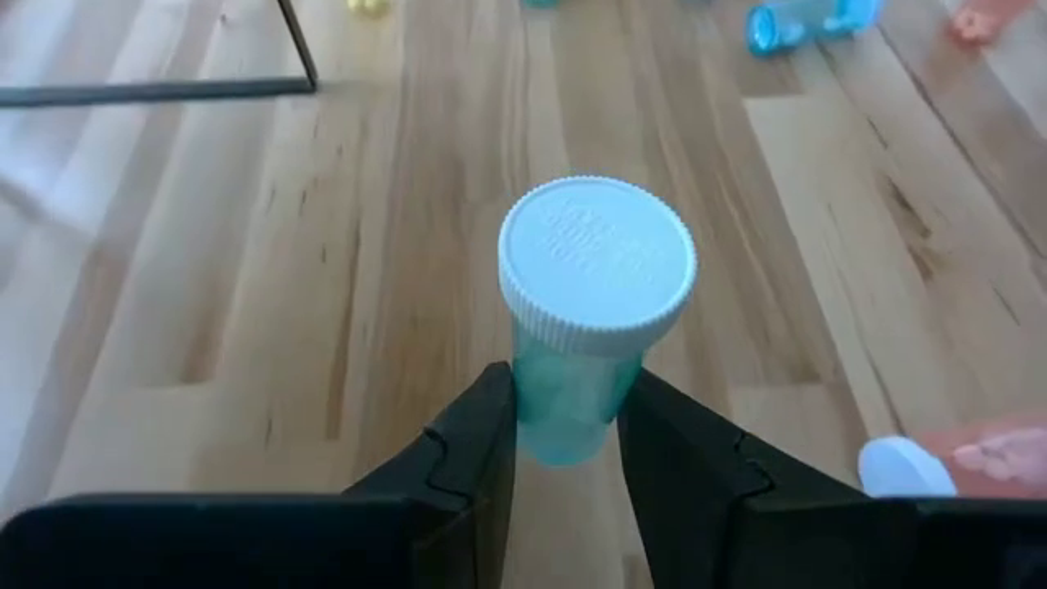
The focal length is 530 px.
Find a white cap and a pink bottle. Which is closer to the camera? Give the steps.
White cap: pixel (597, 259), depth ~ 6.9 cm
Pink bottle: pixel (975, 460), depth ~ 17.0 cm
Comparison: 6.9 < 17.0
Closer: white cap
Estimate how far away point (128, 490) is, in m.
0.166
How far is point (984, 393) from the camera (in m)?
0.182
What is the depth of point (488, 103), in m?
0.251
